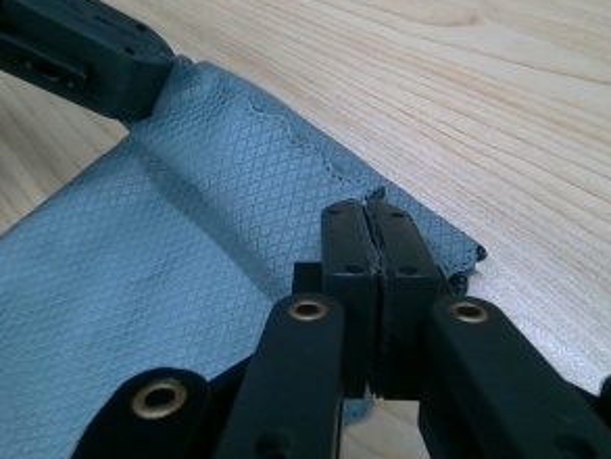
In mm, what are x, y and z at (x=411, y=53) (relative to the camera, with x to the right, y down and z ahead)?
(41, -67, 169)

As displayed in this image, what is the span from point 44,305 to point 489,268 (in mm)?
124

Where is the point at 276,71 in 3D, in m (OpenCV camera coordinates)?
(-0.011, -0.062, 0.177)

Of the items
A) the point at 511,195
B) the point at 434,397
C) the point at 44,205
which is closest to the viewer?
the point at 434,397

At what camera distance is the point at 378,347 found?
0.080 m

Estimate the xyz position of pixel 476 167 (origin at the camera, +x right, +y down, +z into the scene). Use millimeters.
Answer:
(54, -19, 139)

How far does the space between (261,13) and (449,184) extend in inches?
4.66

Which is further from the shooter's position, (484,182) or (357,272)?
(484,182)

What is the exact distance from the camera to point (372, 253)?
85 mm

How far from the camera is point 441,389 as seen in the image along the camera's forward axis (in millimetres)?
71

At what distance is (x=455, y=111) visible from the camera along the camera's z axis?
0.152 m

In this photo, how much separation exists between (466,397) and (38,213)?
144 mm

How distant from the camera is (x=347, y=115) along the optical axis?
0.523 ft

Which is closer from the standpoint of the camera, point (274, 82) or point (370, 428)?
point (370, 428)

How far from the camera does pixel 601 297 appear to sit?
11.4 centimetres

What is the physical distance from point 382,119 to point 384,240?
0.267ft

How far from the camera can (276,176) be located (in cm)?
11.8

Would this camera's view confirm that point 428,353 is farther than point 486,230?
No

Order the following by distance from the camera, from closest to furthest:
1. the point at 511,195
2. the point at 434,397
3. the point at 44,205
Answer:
the point at 434,397
the point at 511,195
the point at 44,205

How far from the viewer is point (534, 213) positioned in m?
0.128

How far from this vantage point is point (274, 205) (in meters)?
0.115

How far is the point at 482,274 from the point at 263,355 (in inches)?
3.09
